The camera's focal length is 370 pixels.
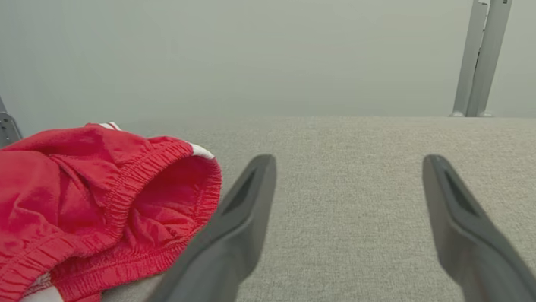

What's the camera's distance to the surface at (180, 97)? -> 81.4 centimeters
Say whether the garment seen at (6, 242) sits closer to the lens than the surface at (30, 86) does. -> yes
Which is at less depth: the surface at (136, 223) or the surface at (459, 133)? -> the surface at (136, 223)
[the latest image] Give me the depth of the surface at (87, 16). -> 75.6 centimeters
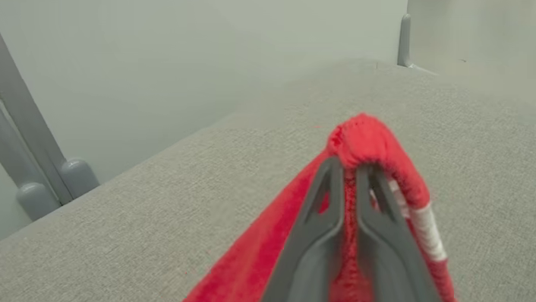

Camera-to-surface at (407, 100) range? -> 48.6 centimeters
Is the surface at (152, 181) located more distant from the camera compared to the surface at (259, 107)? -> no
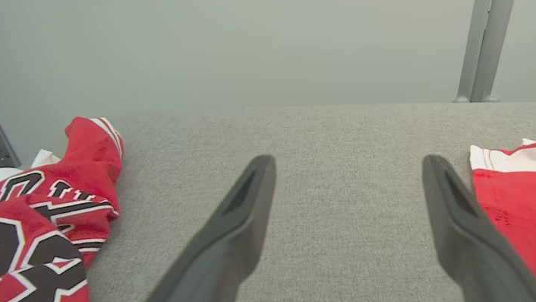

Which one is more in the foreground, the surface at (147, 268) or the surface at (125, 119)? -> the surface at (147, 268)
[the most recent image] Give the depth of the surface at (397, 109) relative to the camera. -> 42.4 centimeters
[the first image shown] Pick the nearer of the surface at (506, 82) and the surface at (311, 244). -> the surface at (311, 244)
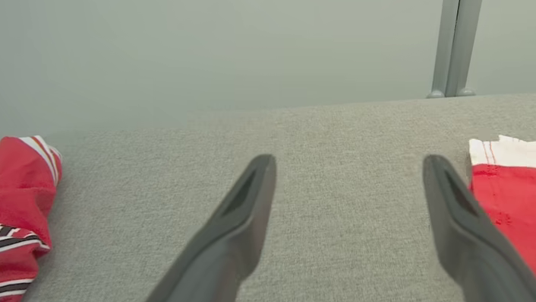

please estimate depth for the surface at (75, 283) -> 24.7 centimeters
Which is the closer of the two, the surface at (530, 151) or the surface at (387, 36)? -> the surface at (530, 151)
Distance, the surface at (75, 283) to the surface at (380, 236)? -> 19.1 centimeters
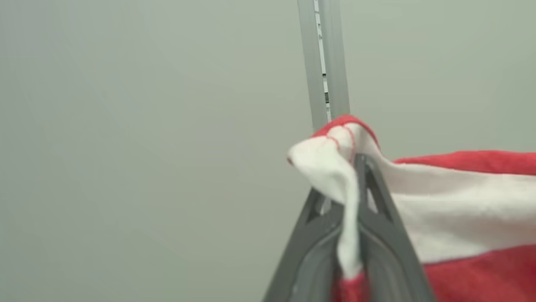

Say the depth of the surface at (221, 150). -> 65.3 centimeters
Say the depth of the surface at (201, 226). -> 65.7 centimeters
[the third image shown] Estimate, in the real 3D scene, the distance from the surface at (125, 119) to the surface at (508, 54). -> 67.8 centimeters
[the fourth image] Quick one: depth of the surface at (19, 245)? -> 23.6 centimeters
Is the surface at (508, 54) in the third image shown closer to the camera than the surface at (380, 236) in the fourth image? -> no
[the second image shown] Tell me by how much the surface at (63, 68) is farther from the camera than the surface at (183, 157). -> 16.8 centimeters
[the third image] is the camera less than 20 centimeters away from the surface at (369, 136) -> no
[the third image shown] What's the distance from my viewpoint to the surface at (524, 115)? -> 38.0 centimeters
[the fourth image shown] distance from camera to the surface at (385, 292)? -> 20.2 centimeters
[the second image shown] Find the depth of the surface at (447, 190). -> 33.8 centimeters
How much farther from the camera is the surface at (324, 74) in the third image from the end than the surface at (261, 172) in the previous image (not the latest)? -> 62.1 centimeters
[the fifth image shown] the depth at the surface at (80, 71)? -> 60.1 centimeters
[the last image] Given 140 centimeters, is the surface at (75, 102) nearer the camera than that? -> yes
